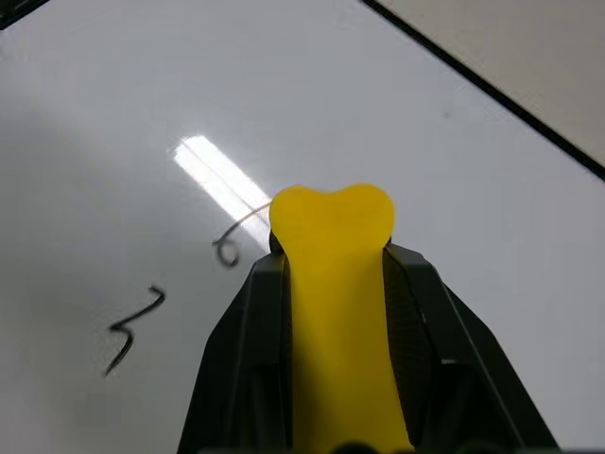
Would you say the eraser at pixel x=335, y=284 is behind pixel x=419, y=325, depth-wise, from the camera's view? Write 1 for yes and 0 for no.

1

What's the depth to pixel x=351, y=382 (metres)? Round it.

Roughly 0.08 m.

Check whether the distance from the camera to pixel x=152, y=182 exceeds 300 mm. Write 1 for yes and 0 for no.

0

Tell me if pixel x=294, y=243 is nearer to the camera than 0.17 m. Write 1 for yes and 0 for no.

1

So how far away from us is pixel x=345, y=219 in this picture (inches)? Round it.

Somewhere near 4 in.

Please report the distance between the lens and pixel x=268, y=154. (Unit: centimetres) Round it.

Its depth is about 13 cm.

